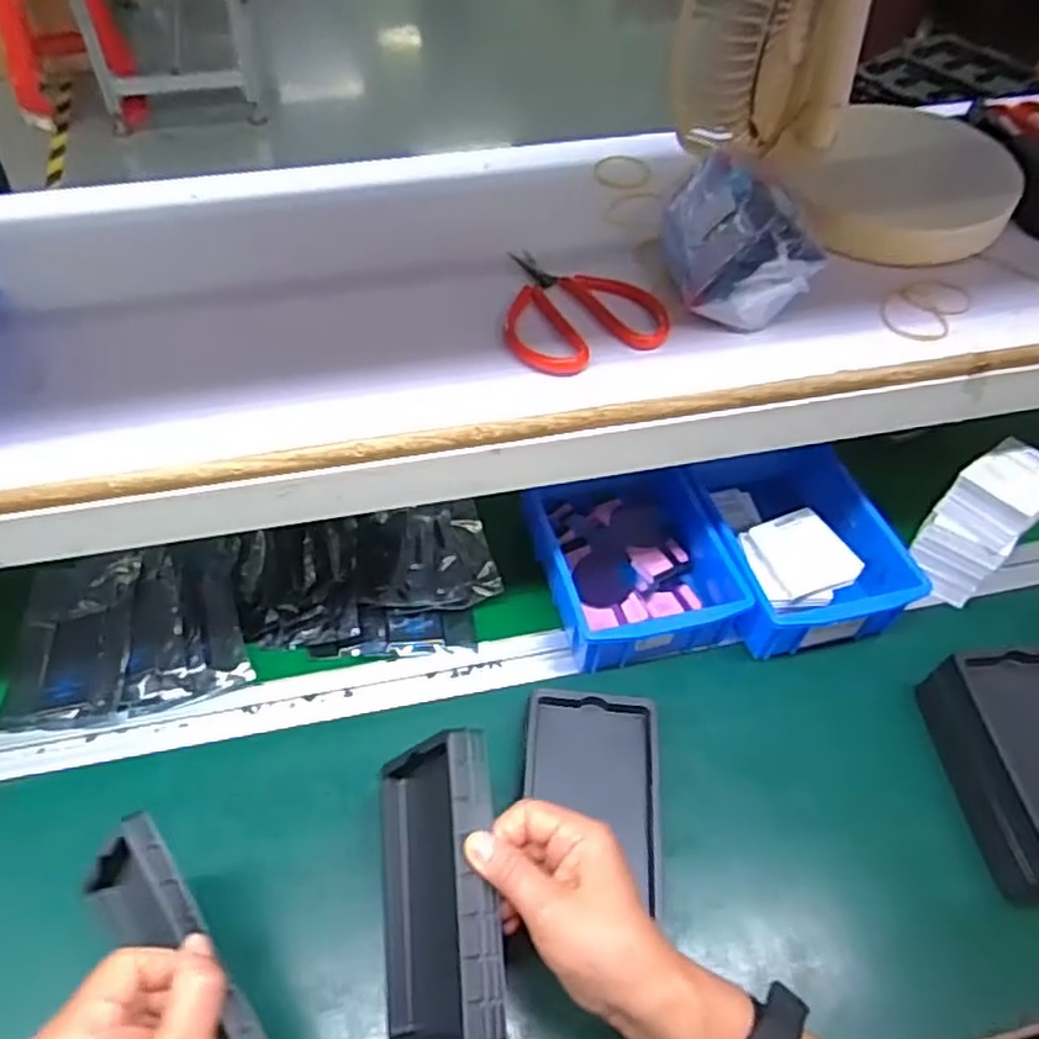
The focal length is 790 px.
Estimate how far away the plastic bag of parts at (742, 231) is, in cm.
48.8
